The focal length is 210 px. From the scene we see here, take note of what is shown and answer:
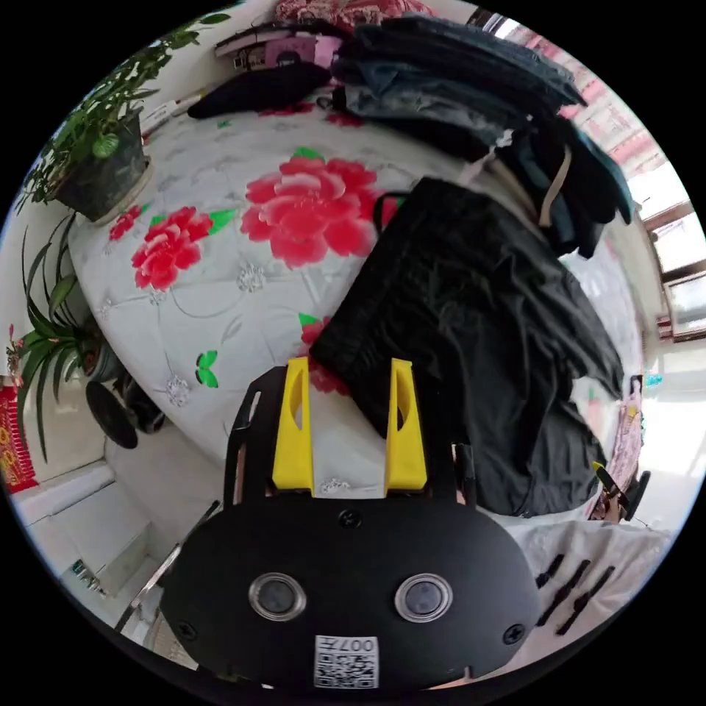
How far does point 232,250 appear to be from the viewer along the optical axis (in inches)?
9.49

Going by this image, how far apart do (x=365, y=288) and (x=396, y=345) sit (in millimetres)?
82

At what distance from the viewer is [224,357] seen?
0.224 metres

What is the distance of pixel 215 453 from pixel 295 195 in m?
0.402

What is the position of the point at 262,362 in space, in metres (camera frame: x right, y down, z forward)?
(-0.109, 0.004, 0.233)

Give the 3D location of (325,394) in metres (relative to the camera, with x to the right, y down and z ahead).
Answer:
(-0.034, 0.043, 0.241)

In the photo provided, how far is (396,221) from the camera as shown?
0.880 ft

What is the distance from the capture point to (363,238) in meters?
0.273

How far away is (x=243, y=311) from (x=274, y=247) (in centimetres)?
10.0

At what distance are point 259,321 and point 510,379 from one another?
15.11 inches

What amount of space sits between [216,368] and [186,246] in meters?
0.206

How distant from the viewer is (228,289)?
0.235 m

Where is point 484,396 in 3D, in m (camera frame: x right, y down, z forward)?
(0.194, 0.056, 0.270)

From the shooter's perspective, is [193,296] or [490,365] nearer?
[193,296]

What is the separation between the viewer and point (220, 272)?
23.5 cm

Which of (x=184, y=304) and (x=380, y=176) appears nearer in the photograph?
(x=184, y=304)

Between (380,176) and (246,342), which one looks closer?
(246,342)

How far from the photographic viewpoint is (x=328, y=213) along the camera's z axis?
0.879ft

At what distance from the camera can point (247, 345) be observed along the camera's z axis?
232 millimetres

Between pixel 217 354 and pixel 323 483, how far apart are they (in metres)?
0.206

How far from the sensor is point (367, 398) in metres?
0.235
